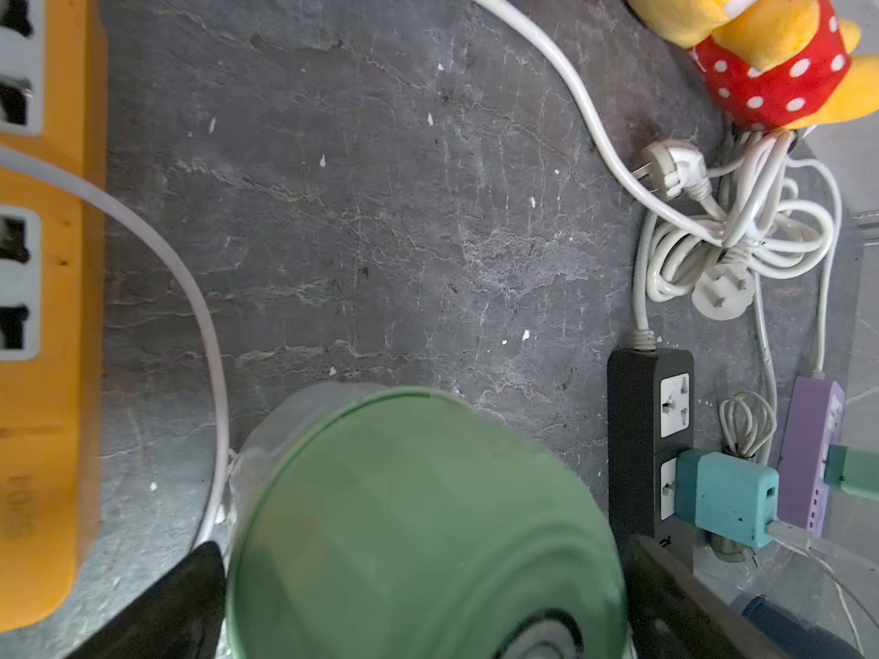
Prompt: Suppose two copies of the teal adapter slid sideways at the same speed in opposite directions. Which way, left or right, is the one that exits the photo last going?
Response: Left.

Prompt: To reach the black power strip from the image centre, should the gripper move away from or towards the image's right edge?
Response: Towards.

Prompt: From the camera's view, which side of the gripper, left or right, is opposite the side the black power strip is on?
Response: Left.

